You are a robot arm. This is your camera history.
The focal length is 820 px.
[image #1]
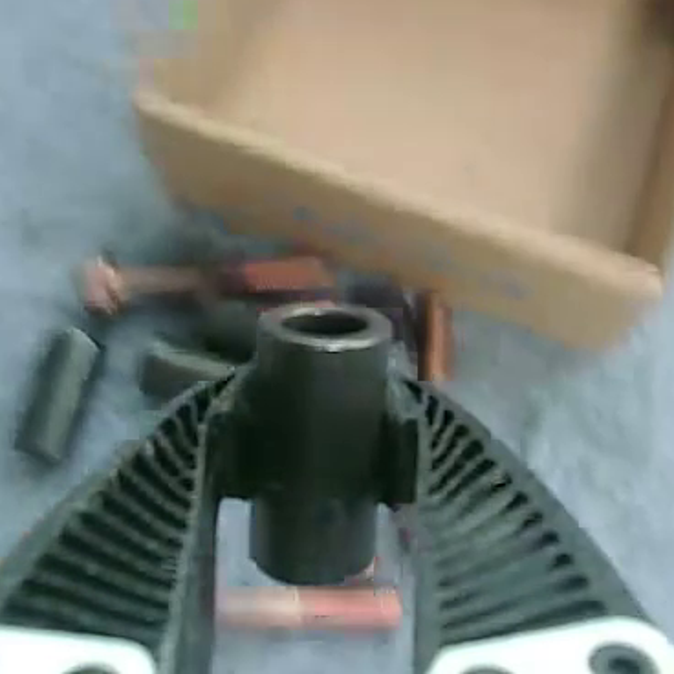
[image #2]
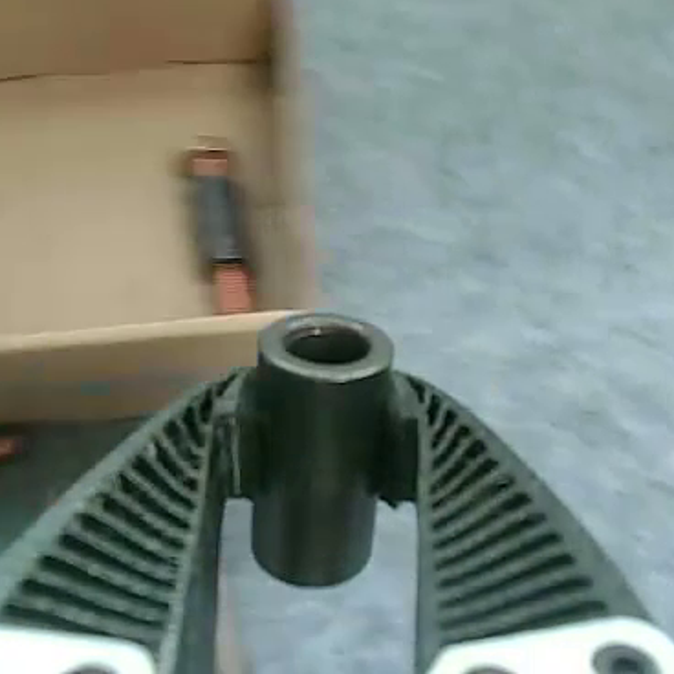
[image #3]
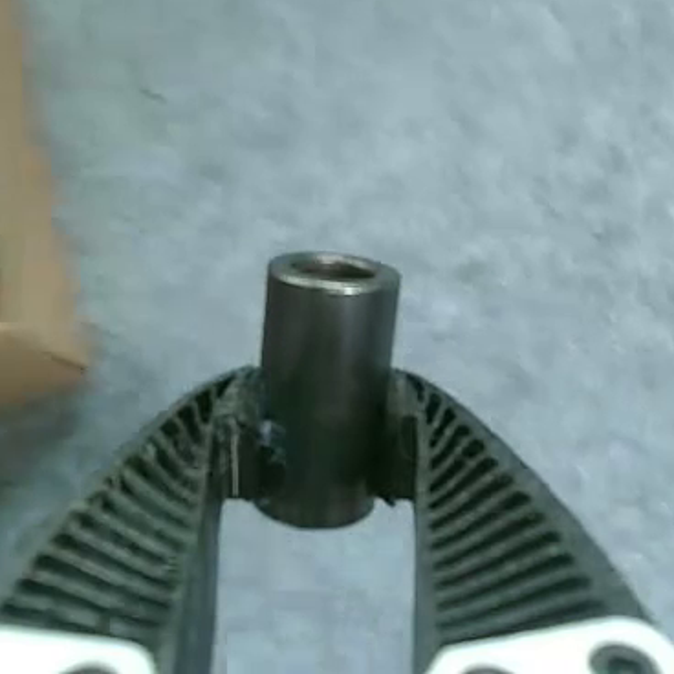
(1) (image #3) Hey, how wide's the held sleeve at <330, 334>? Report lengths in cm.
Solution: About 1.8 cm
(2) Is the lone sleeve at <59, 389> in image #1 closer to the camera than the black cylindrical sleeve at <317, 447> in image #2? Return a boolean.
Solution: False
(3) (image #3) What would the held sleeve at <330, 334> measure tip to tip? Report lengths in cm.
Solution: About 4.0 cm
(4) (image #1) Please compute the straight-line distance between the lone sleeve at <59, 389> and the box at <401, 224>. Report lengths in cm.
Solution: About 10.6 cm
